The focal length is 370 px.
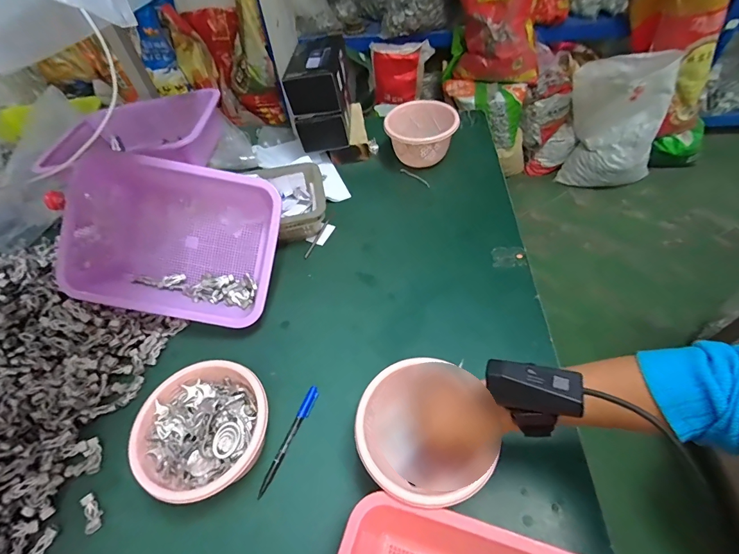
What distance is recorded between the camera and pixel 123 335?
22.17 inches

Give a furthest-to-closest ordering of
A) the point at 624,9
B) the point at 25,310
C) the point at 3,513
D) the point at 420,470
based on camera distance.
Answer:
the point at 624,9 > the point at 25,310 > the point at 3,513 > the point at 420,470

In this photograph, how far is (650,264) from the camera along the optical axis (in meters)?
1.40

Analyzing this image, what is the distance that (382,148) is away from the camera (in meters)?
0.83

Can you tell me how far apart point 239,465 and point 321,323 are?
0.757 feet

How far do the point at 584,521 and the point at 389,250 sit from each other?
453 millimetres

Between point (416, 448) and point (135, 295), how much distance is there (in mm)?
473

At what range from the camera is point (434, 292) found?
1.980ft

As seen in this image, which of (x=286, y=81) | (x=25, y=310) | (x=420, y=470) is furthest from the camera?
(x=286, y=81)

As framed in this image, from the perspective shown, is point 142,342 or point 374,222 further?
point 374,222

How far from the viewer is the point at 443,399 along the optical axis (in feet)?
1.24

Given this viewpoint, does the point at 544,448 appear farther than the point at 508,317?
No

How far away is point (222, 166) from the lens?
2.326 feet

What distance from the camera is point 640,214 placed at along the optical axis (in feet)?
5.55

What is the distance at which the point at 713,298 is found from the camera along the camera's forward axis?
1243 mm

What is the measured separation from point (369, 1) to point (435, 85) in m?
0.47

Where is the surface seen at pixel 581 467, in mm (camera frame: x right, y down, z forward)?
(253, 227, 444)

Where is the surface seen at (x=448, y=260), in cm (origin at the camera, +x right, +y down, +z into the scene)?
(13.6, -2.8, 63.8)

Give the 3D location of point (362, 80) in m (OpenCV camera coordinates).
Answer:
(-0.037, -0.973, 1.844)

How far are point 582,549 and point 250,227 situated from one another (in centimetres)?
60.3

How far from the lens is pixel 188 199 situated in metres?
0.64

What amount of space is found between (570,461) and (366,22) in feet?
6.20

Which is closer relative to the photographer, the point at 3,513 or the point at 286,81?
the point at 3,513
